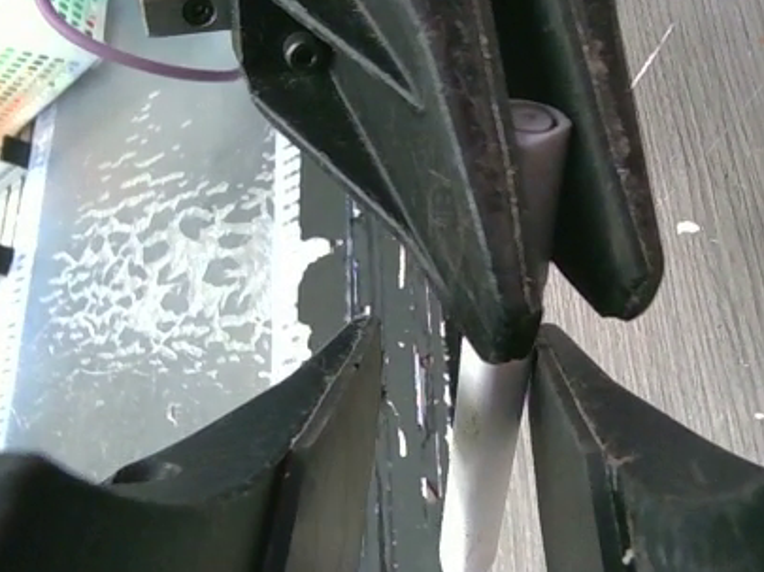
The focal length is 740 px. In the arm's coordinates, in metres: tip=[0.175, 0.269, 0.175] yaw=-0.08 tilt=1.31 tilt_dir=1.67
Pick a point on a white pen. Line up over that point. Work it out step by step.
White pen: pixel (493, 391)
Going straight down, the gripper lands at: (706, 431)
Offset right in the picture ≈ 0.015 m (as if seen from straight overhead; perspective puts the point's pixel left of the landing spot)
Offset up in the picture ≈ -0.015 m (as if seen from straight overhead; perspective puts the point's pixel above the landing spot)
Picture right, in the arm's axes = (cos(yaw), sin(yaw)) = (cos(-0.08), sin(-0.08)) = (0.997, -0.080)
Picture up, in the arm's axes = (-sin(yaw), cos(yaw)) = (0.080, 0.997)
Move = offset right · picture right + offset up · picture up = 0.015 · (0.997, -0.080) + (-0.015) · (0.080, 0.997) = (0.014, -0.016) m
Goal = tip + move = (0.175, 0.269) + (0.014, -0.016) = (0.189, 0.253) m
Length of the move = √(0.014² + (-0.016)²) = 0.021 m
Lined up before moving (within 0.02 m)? 0.021 ≥ 0.02, so no
